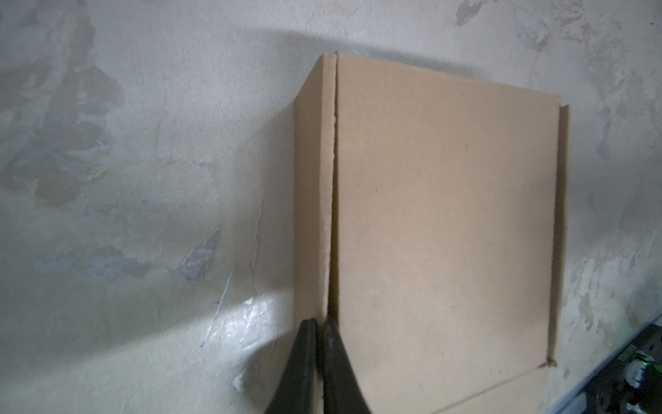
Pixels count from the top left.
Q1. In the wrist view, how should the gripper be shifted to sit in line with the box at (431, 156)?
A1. Move 5.3 cm right and 5.7 cm up to align with the box at (431, 156).

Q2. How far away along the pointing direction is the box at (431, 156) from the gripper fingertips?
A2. 4.1 cm in the pointing direction.

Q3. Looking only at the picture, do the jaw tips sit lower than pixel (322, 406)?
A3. No.

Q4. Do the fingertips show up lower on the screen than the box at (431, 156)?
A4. Yes.

